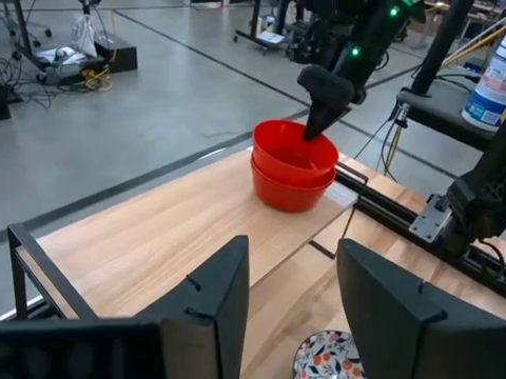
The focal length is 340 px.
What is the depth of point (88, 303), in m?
0.318
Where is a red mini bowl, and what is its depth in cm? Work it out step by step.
Location: (286, 198)
Opposite edges: (253, 184), (323, 191)
Size in pixels = sqrt((323 - 253)**2 + (191 - 184)**2) = 70 px
True size ~ 9.4 cm
Distance from the camera = focal length * true size / size in pixels = 340 * 9.4 / 70 = 45.7 cm
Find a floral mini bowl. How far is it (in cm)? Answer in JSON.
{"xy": [325, 358], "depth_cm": 44.6}
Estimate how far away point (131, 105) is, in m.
2.770
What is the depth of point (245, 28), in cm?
473.8
